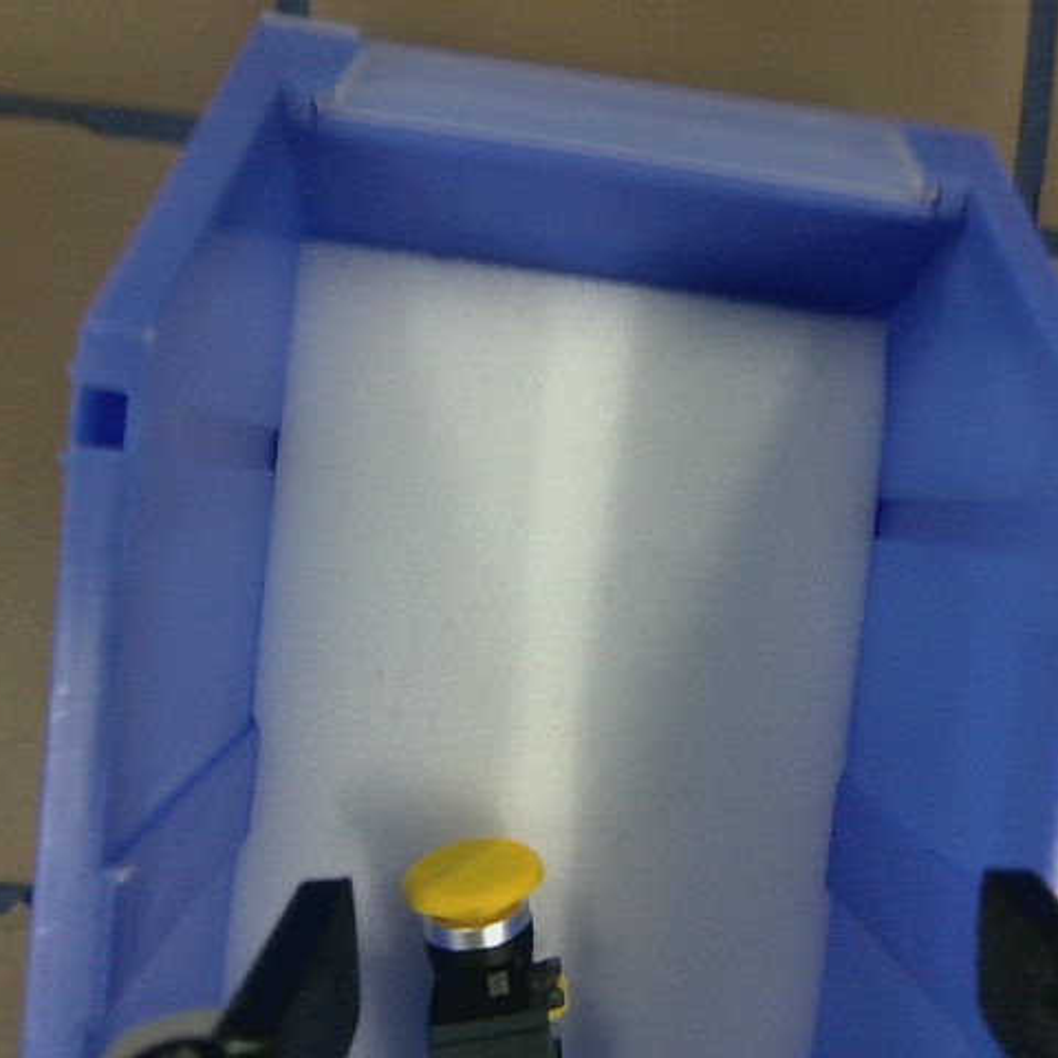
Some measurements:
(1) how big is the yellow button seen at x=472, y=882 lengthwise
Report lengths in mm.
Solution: I'd say 38 mm.
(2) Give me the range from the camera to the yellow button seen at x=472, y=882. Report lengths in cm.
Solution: Approximately 27.5 cm.
